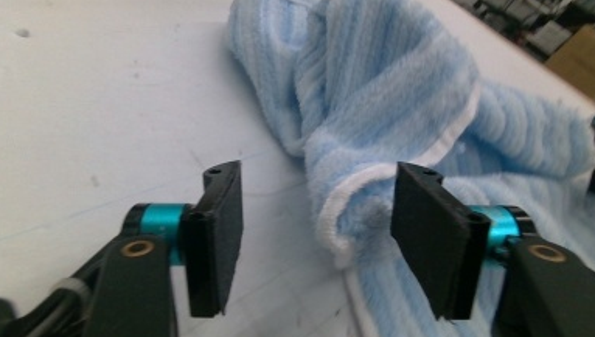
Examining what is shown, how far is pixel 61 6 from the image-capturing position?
0.192 meters

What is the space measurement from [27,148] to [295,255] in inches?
4.60

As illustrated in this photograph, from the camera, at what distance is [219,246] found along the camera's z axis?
0.246 ft

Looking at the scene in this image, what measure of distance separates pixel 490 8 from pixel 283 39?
355.1cm

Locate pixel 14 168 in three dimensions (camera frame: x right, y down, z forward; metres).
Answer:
(-0.107, 0.000, 0.123)

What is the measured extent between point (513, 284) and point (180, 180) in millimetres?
124

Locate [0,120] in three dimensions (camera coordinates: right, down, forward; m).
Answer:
(-0.122, -0.020, 0.133)

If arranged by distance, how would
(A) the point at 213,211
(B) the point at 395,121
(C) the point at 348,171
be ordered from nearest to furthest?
(A) the point at 213,211
(C) the point at 348,171
(B) the point at 395,121

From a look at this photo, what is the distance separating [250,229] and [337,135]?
54 mm

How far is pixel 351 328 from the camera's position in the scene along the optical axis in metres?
0.131

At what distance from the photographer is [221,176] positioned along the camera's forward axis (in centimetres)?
9.2

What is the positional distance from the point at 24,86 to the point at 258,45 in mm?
116

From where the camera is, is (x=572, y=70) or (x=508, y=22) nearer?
(x=572, y=70)

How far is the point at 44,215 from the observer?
0.116 meters

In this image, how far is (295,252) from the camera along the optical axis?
0.471ft

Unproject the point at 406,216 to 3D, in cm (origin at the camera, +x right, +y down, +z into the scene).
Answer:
(3.0, 1.4, 9.5)

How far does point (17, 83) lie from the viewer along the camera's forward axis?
148mm

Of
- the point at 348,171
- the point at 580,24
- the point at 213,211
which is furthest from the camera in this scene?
the point at 580,24

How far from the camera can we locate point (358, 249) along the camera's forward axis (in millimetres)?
124

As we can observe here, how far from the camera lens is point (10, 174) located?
0.121 meters

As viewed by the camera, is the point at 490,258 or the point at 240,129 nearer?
the point at 490,258

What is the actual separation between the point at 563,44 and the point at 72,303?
335.4cm

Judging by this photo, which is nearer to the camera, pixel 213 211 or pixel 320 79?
pixel 213 211
